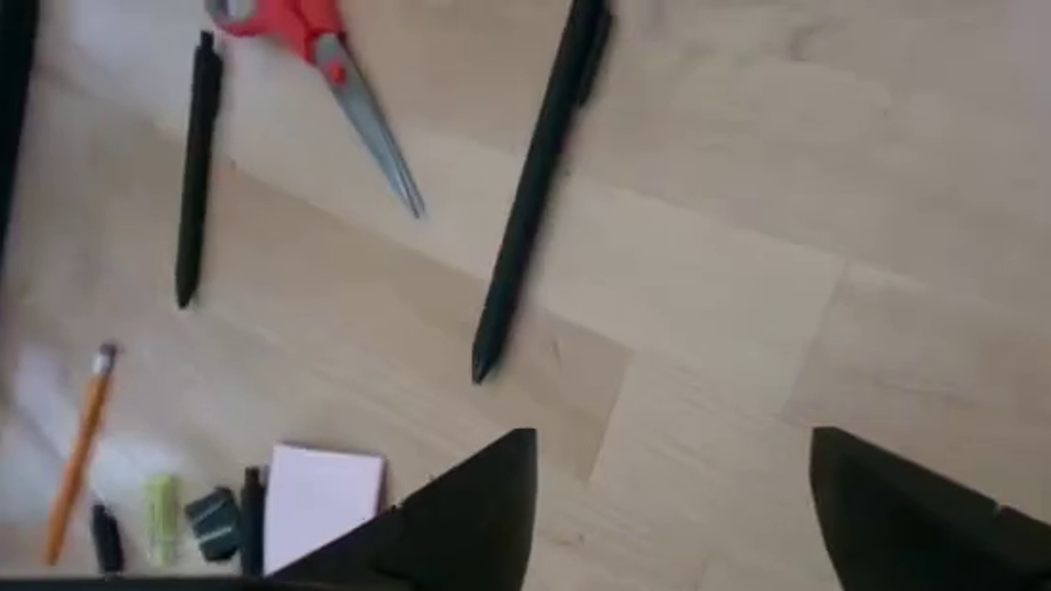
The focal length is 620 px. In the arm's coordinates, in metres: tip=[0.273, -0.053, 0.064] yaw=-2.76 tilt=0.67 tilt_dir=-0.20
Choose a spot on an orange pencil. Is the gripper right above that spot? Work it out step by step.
Orange pencil: at (102, 370)
Spot straight below the gripper: (798, 413)
Offset right in the image ~ -0.439 m
Offset up in the image ~ 0.001 m
Image right, in the arm's axes = (cos(yaw), sin(yaw)) = (cos(-2.76), sin(-2.76)) = (-0.928, -0.372)
Image up, in the arm's axes = (-sin(yaw), cos(yaw)) = (0.372, -0.928)
Move = offset right * image right + offset up * image up = -0.439 * (-0.928, -0.372) + 0.001 * (0.372, -0.928) = (0.408, 0.162) m
Target = tip + move = (0.273, -0.053) + (0.408, 0.162) = (0.681, 0.109) m
Length of the move = sqrt(0.408**2 + 0.162**2) = 0.439 m
Lined up (within 0.02 m)? 0.439 >= 0.02, so no
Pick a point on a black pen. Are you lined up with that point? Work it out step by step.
Black pen: at (557, 108)
Spot straight below the gripper: (798, 413)
Offset right in the image ~ -0.078 m
Offset up in the image ~ 0.097 m
Image right, in the arm's axes = (cos(yaw), sin(yaw)) = (cos(-2.76), sin(-2.76)) = (-0.928, -0.372)
Image up, in the arm's axes = (-sin(yaw), cos(yaw)) = (0.372, -0.928)
Move = offset right * image right + offset up * image up = -0.078 * (-0.928, -0.372) + 0.097 * (0.372, -0.928) = (0.108, -0.061) m
Target = tip + move = (0.273, -0.053) + (0.108, -0.061) = (0.381, -0.114) m
Length of the move = sqrt(0.108**2 + (-0.061)**2) = 0.124 m
Lined up (within 0.02 m)? 0.124 >= 0.02, so no
